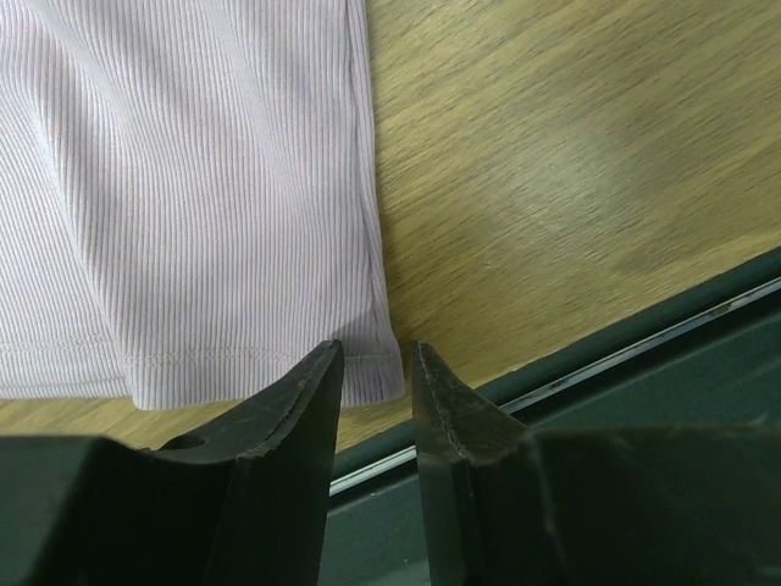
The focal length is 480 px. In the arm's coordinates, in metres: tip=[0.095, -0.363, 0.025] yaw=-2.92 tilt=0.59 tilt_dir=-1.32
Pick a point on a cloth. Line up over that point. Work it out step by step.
Cloth: pixel (190, 225)
Spot straight below the gripper: (376, 340)
Gap right in the image ≈ -0.058 m
Gap up in the image ≈ 0.039 m
Image right, in the arm's axes = (cos(yaw), sin(yaw)) = (cos(-2.92), sin(-2.92)) = (-0.976, -0.220)
Image up, in the arm's axes = (-sin(yaw), cos(yaw)) = (0.220, -0.976)
Move = gap right × image right + gap up × image up = -0.058 × (-0.976, -0.220) + 0.039 × (0.220, -0.976) = (0.065, -0.025) m
Target = tip + move = (0.095, -0.363) + (0.065, -0.025) = (0.160, -0.388) m
Distance to move = √(0.065² + (-0.025)²) = 0.070 m
Already lined up (within 0.02 m)? 0.070 ≥ 0.02, so no
